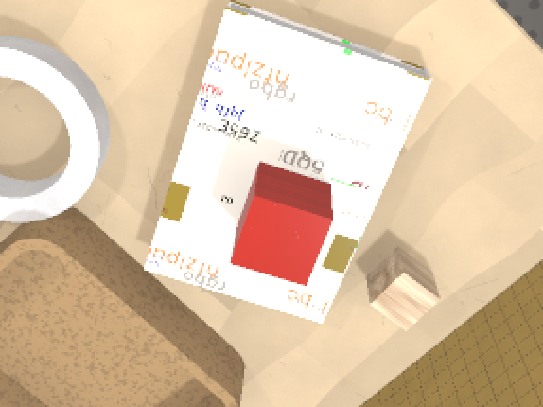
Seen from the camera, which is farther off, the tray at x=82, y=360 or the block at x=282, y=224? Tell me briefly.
The tray is farther.
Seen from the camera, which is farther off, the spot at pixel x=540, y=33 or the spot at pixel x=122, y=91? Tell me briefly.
The spot at pixel x=540, y=33 is farther.
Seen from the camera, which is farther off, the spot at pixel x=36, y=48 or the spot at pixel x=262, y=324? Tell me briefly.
The spot at pixel x=262, y=324 is farther.
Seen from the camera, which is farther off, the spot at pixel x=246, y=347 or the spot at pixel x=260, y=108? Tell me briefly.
The spot at pixel x=246, y=347 is farther.
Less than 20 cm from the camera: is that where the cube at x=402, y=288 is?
nope
